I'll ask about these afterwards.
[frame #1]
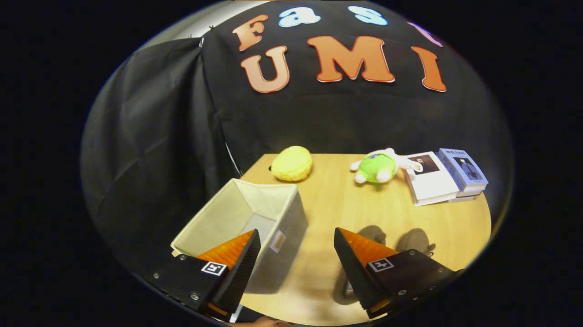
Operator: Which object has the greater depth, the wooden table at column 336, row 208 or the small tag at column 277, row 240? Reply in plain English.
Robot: Checking the wooden table at column 336, row 208 against the small tag at column 277, row 240, the farther from the camera turns out to be the wooden table.
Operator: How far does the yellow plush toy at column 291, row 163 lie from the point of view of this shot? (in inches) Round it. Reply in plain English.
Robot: The depth at the yellow plush toy at column 291, row 163 is 21 inches.
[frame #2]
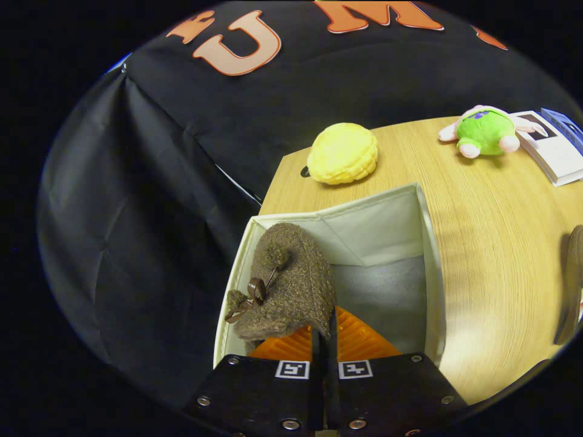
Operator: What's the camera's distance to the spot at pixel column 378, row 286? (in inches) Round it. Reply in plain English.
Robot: In camera coordinates, the spot at pixel column 378, row 286 has a depth of 10 inches.
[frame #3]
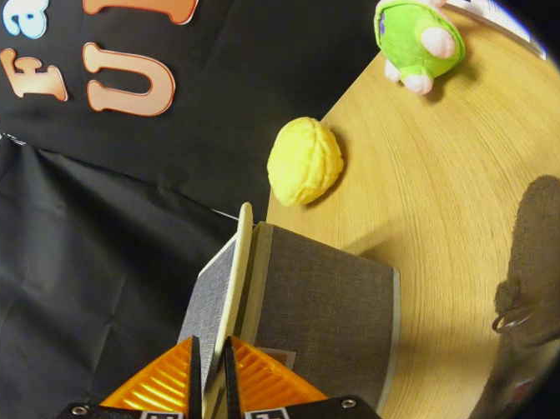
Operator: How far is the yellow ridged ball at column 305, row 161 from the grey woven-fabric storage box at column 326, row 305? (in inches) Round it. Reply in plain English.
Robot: The estimated distance from the grey woven-fabric storage box at column 326, row 305 to the yellow ridged ball at column 305, row 161 is 11 inches.
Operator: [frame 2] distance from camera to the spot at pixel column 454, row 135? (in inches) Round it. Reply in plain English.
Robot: The depth of the spot at pixel column 454, row 135 is 11 inches.
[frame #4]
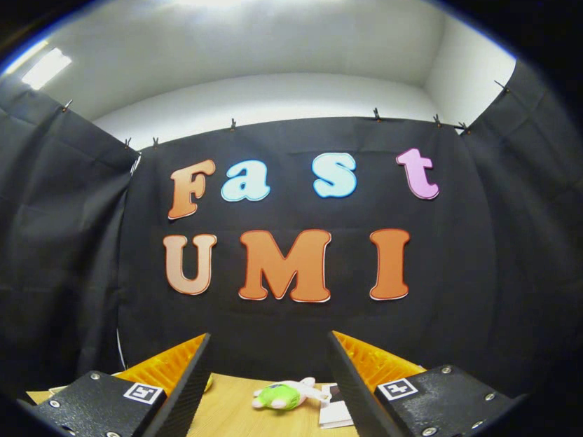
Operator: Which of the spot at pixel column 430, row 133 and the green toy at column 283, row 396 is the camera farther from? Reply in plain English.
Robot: Of the spot at pixel column 430, row 133 and the green toy at column 283, row 396, the one with the larger depth is the spot at pixel column 430, row 133.
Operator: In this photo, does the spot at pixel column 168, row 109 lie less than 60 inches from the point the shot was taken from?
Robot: no
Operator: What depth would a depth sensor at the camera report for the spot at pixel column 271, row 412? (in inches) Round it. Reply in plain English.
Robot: The camera sees the spot at pixel column 271, row 412 at a depth of 16 inches.
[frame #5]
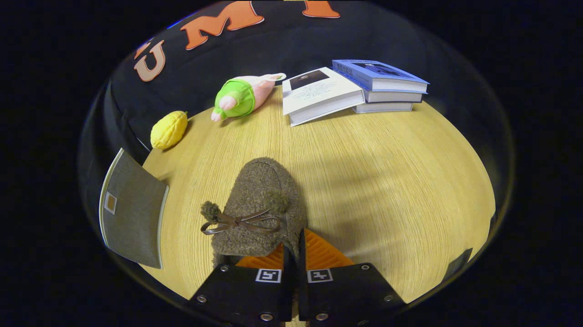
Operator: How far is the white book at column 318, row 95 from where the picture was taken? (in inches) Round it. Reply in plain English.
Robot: The depth at the white book at column 318, row 95 is 10 inches.
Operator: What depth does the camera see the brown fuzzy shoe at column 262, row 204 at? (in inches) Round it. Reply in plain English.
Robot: Measured from the camera, the brown fuzzy shoe at column 262, row 204 is 5 inches away.
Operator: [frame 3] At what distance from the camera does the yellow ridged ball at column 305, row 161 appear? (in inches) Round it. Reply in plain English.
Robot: The yellow ridged ball at column 305, row 161 sits 17 inches from the camera.
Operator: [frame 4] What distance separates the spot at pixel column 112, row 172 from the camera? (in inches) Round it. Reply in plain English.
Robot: The depth of the spot at pixel column 112, row 172 is 43 inches.
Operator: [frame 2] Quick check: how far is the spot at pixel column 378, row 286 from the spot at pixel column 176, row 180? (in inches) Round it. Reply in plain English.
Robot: The vector from the spot at pixel column 378, row 286 to the spot at pixel column 176, row 180 has a length of 31 inches.
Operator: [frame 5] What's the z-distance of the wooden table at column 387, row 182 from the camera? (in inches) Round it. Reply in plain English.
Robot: Along the camera's viewing axis, the wooden table at column 387, row 182 is 7 inches out.
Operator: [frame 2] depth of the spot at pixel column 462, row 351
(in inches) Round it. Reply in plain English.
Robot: The spot at pixel column 462, row 351 sits 5 inches from the camera.
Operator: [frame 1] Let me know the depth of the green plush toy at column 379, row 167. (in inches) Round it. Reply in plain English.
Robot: The green plush toy at column 379, row 167 has a depth from the camera of 16 inches.
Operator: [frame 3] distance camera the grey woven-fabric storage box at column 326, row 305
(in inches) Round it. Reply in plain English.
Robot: The distance from the camera to the grey woven-fabric storage box at column 326, row 305 comes out to 8 inches.
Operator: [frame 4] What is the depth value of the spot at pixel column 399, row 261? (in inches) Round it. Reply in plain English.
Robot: The spot at pixel column 399, row 261 is at a depth of 32 inches.
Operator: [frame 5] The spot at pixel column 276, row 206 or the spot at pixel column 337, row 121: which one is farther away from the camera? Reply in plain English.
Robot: In terms of distance to the camera, between the spot at pixel column 276, row 206 and the spot at pixel column 337, row 121 the larger belongs to the spot at pixel column 337, row 121.
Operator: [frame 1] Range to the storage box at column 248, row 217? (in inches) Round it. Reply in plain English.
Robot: The photo places the storage box at column 248, row 217 at a depth of 16 inches.
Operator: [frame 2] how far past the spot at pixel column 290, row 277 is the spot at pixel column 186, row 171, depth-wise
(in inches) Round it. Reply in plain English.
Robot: Relative to the spot at pixel column 290, row 277, the spot at pixel column 186, row 171 is further back by 22 inches.
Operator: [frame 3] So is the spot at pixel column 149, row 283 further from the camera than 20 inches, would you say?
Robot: yes
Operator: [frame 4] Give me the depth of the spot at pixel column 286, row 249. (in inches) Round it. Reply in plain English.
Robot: The estimated depth of the spot at pixel column 286, row 249 from the camera is 36 inches.
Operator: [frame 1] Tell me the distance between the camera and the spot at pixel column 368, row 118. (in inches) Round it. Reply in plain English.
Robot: The spot at pixel column 368, row 118 lies at roughly 24 inches from the camera.
